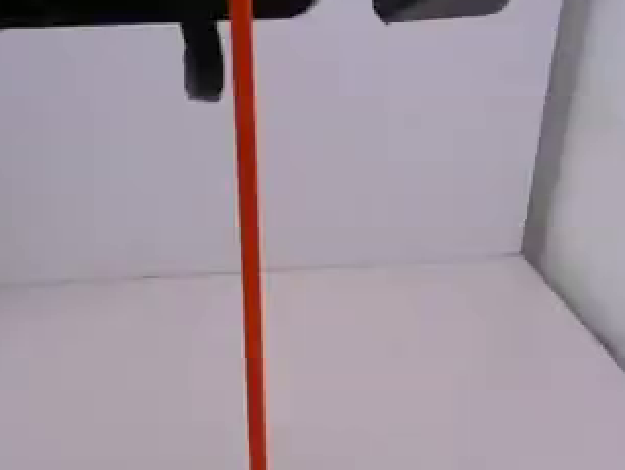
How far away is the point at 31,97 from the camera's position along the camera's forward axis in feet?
2.53

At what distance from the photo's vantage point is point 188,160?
82.6 centimetres

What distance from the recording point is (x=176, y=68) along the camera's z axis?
78.5cm

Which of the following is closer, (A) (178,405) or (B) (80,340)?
(A) (178,405)

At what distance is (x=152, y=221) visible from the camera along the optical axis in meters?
0.84

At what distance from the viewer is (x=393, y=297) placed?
33.46 inches

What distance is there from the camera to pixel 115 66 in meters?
0.77

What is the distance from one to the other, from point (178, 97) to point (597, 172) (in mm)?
427

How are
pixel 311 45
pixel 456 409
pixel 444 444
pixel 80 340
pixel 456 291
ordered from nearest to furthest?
pixel 444 444 → pixel 456 409 → pixel 80 340 → pixel 311 45 → pixel 456 291

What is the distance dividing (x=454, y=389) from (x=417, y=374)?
1.41 inches

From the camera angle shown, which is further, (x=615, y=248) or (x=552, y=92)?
(x=552, y=92)

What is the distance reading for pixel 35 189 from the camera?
80.9 cm

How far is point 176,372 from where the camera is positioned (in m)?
0.71

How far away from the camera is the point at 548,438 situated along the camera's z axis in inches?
25.77

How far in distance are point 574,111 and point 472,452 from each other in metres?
0.41

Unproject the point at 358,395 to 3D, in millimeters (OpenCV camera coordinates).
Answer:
(40, 140, 693)

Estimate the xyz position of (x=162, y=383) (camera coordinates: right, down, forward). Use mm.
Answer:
(-133, 131, 695)

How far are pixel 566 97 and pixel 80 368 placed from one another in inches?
22.64

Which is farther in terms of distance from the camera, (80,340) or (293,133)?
(293,133)

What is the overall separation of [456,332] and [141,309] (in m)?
0.32

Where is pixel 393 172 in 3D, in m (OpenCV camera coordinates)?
(0.085, -0.065, 0.876)

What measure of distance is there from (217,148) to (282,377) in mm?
254

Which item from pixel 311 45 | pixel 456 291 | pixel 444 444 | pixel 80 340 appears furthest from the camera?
pixel 456 291
